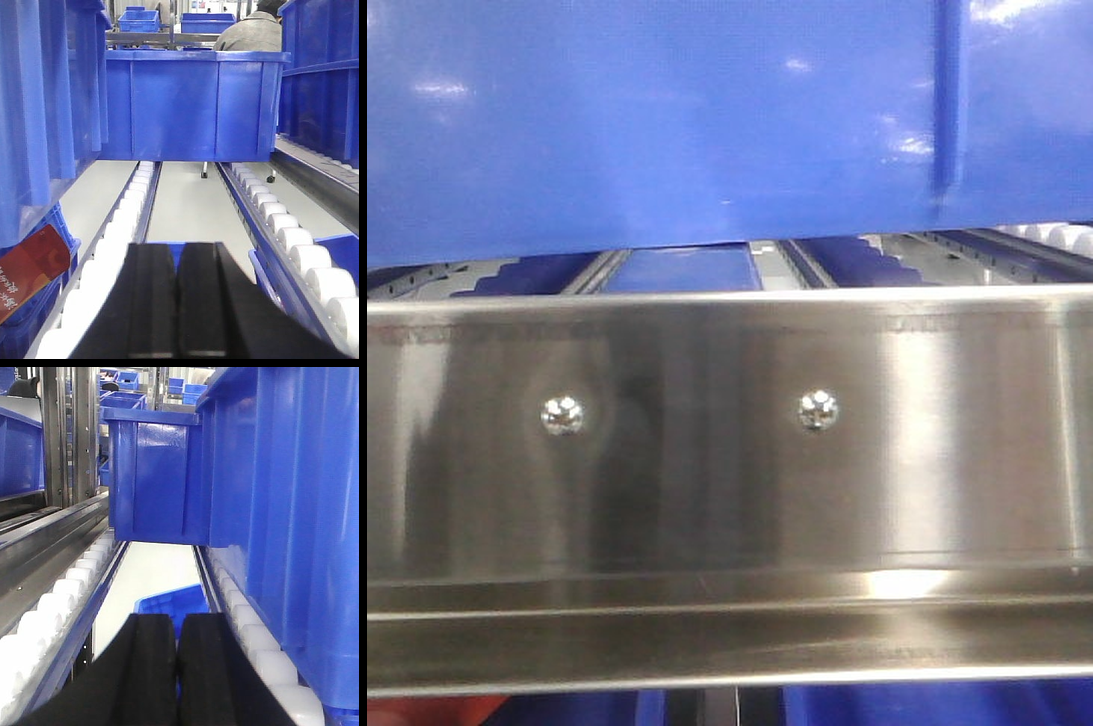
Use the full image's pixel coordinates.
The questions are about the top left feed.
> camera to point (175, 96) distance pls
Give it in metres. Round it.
Approximately 0.58 m
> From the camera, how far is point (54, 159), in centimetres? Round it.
Approximately 28 cm
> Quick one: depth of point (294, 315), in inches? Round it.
Approximately 12 in
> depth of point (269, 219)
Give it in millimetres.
Approximately 353 mm
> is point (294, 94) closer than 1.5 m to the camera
Yes
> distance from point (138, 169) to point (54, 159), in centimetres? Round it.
Approximately 33 cm
